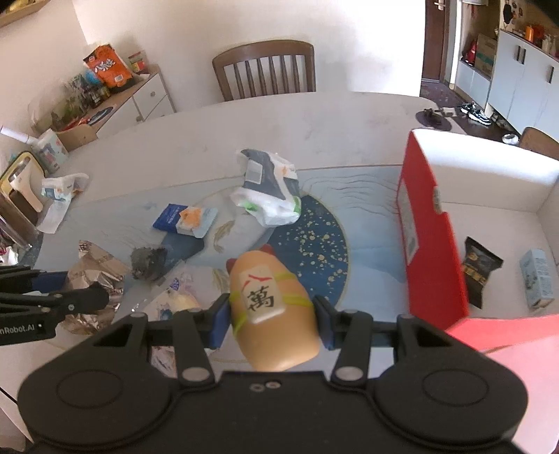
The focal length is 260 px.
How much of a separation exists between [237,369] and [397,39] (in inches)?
53.40

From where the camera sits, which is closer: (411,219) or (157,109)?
(411,219)

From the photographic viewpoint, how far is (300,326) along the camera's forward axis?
111 millimetres

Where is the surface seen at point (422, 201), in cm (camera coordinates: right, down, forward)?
(14.2, -3.6, 21.8)

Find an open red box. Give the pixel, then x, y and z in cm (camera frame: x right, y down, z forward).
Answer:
[433,244], at (13.3, 0.4, 18.8)

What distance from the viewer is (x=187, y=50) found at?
3.065 feet

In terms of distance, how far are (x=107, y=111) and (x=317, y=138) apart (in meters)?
0.812

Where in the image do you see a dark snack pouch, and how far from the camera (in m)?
(479, 272), 0.207 m

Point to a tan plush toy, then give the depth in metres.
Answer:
(274,311), 0.112 metres

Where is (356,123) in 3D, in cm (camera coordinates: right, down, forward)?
(15.8, -22.1, 44.4)

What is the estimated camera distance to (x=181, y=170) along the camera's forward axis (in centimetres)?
43.5

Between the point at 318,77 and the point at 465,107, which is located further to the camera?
the point at 465,107

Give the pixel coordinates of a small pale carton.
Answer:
(538, 279)

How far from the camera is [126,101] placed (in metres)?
0.788

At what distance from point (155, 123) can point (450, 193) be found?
67.6cm

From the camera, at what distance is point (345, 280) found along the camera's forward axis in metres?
0.269

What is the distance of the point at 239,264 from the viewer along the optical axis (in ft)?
0.453

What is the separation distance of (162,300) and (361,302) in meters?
0.202

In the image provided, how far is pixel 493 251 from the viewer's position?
0.246m

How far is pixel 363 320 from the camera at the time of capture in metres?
0.086

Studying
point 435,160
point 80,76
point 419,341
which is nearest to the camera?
point 419,341
